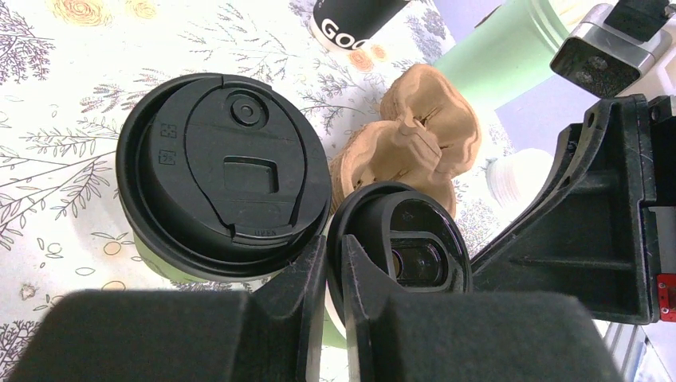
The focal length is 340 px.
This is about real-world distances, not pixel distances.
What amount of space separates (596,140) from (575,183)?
21 millimetres

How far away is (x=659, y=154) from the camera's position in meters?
0.145

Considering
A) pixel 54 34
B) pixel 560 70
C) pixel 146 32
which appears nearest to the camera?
pixel 560 70

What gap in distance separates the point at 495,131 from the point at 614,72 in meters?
0.358

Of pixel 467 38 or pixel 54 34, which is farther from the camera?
pixel 467 38

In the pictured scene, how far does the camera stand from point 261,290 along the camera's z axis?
8.5cm

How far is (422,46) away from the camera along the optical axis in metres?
0.492

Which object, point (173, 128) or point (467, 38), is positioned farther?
point (467, 38)

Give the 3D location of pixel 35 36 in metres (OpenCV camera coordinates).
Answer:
(-0.196, -0.102, 0.219)

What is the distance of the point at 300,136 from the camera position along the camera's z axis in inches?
5.79

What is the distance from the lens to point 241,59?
0.304 m

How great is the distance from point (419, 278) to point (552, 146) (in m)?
0.529

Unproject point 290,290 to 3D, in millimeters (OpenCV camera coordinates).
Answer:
(-12, 24, 85)

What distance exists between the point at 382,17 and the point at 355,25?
28mm

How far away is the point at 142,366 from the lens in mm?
29

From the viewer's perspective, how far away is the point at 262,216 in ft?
0.411

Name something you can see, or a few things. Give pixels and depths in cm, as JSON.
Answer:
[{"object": "brown pulp carrier", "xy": [418, 151], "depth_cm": 28.7}]

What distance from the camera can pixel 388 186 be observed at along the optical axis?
17.4cm
